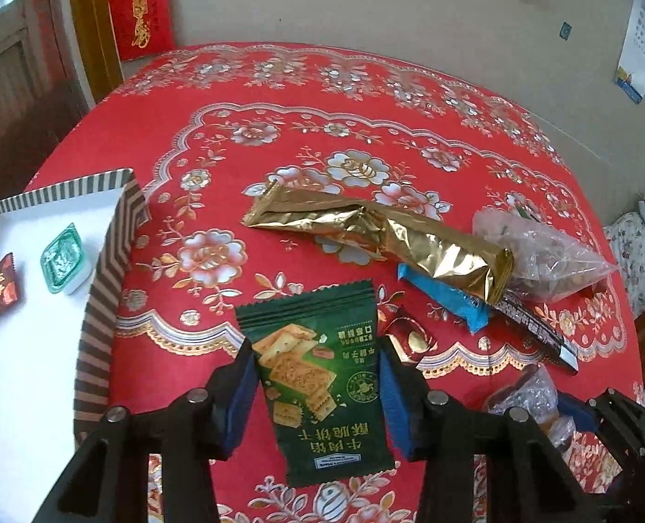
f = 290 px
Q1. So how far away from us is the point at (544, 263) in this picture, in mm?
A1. 147 mm

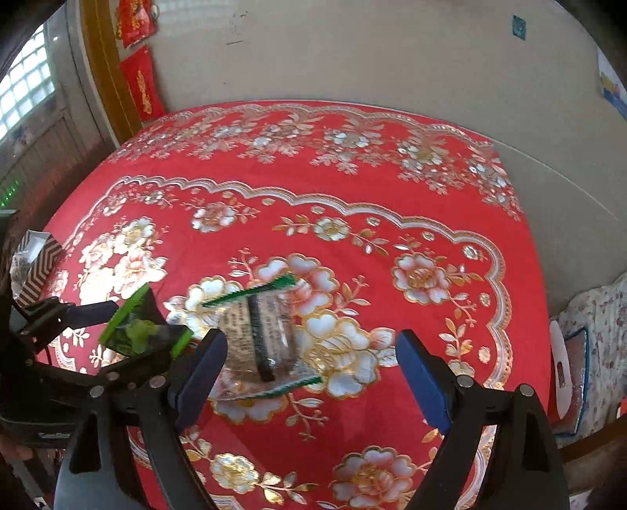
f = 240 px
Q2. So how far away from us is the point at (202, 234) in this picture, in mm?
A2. 211 mm

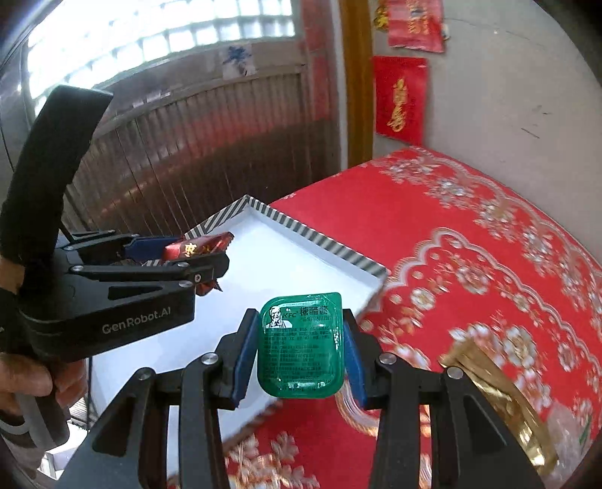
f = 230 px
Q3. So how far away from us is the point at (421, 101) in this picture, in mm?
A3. 434 mm

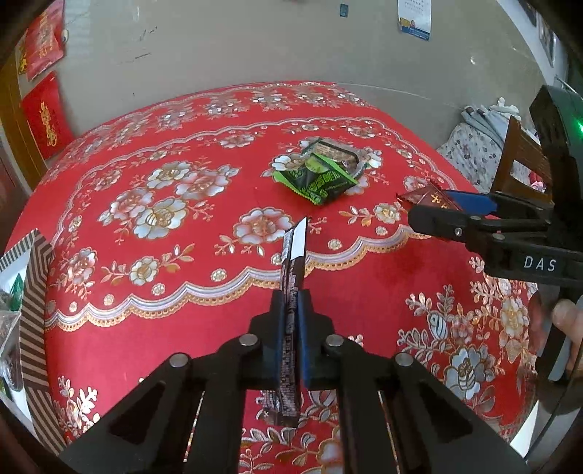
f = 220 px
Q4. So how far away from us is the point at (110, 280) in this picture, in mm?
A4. 148 mm

